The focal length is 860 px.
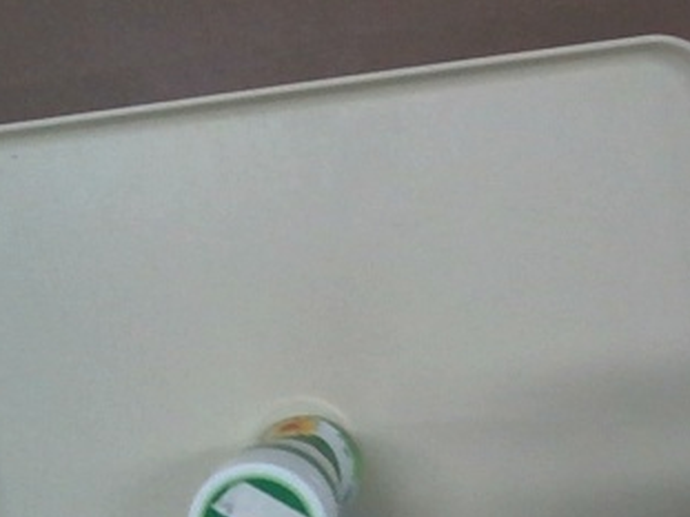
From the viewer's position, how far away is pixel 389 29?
1.271 feet

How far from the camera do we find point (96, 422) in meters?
0.42

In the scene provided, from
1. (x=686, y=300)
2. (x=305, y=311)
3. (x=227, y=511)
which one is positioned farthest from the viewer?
(x=305, y=311)

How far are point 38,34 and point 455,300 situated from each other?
227mm

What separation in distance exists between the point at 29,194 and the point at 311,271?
0.447 feet

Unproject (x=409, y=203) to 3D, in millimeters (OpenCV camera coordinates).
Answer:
(30, -25, 389)

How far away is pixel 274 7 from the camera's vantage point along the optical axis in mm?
396

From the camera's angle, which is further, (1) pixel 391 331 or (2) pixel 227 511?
(1) pixel 391 331

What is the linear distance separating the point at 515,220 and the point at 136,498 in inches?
8.71

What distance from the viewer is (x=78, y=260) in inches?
16.37

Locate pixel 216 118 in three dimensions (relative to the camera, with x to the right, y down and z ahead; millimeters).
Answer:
(-57, -63, 401)

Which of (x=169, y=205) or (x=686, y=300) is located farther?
(x=169, y=205)

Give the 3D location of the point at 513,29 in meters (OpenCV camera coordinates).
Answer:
(0.075, -0.102, 0.378)

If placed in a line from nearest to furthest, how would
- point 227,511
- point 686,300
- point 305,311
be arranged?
1. point 227,511
2. point 686,300
3. point 305,311

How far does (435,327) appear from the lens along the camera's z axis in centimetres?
39.0

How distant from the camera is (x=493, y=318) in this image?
0.39 metres

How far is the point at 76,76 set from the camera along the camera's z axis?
412 mm

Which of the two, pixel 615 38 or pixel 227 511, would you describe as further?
pixel 615 38

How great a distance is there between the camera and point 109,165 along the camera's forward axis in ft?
1.35

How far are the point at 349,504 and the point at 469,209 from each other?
5.86 inches

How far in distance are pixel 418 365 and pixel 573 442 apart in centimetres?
8.0

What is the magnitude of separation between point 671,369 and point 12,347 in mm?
307

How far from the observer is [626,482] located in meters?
0.38
